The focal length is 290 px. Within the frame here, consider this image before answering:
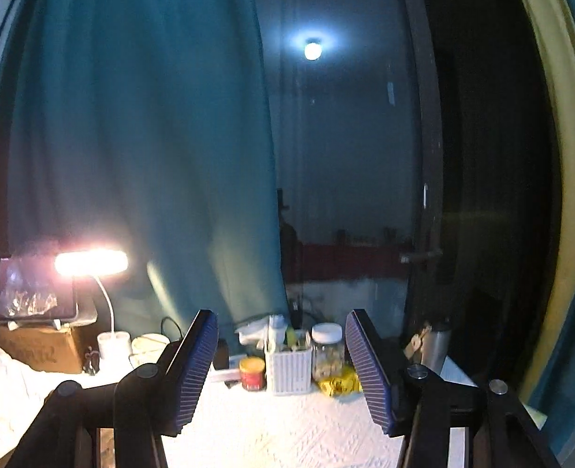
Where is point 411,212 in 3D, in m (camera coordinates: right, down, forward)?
(0.323, -0.056, 0.704)

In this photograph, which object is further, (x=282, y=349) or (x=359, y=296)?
(x=359, y=296)

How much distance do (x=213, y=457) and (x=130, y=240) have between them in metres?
0.457

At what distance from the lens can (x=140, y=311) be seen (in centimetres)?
62.4

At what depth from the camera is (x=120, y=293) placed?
0.589 m

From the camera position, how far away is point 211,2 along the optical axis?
40.8 cm

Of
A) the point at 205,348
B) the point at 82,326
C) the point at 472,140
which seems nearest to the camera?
the point at 205,348

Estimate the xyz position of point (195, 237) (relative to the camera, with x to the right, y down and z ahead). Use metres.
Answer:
(-0.181, 0.007, 0.552)

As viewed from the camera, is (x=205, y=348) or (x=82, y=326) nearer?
(x=205, y=348)

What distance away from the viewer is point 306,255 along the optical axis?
704 mm

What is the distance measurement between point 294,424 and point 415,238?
0.530 meters

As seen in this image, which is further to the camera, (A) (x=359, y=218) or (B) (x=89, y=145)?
(A) (x=359, y=218)

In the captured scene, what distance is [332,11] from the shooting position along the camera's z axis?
0.600 meters

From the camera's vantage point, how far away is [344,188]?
68.4 cm

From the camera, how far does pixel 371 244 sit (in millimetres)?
714

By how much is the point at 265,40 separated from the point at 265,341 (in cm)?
71.0

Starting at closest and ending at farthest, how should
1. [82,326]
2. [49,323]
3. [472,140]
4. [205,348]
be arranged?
[205,348], [49,323], [82,326], [472,140]

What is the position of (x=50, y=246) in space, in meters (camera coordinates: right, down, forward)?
(-0.590, 0.029, 0.542)

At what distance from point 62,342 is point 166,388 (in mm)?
672

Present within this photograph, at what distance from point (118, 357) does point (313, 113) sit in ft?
2.560

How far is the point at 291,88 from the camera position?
0.631 meters

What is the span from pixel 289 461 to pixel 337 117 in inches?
28.55

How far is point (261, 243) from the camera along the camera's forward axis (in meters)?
0.548
